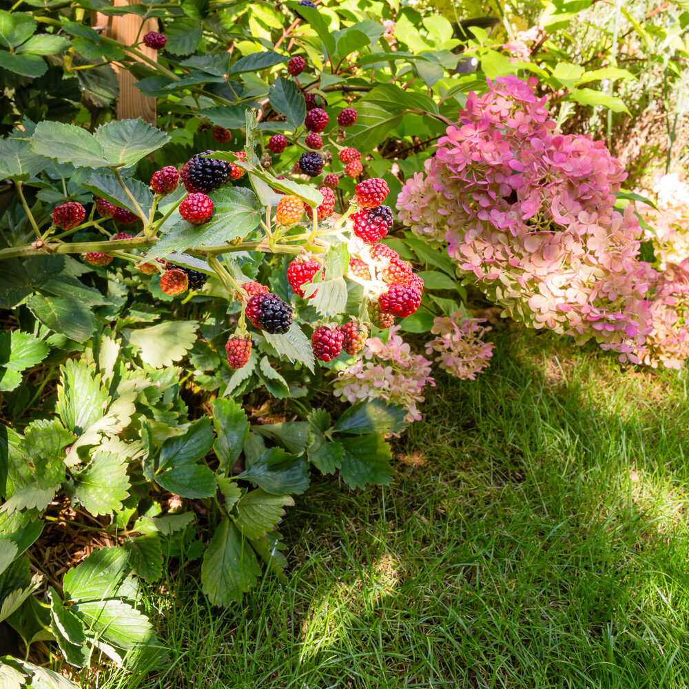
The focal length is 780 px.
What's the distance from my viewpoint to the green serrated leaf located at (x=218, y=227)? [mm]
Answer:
It's about 421 mm away.
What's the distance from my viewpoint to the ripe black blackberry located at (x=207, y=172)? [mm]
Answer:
It's about 428 mm away.
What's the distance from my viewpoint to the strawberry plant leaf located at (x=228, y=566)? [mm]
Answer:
It's about 633 mm away.
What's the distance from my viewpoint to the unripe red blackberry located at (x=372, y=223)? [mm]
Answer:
It's about 432 mm away.
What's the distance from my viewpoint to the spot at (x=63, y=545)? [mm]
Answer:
It's about 685 mm away.
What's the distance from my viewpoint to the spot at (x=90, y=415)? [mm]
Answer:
It's about 604 mm away.
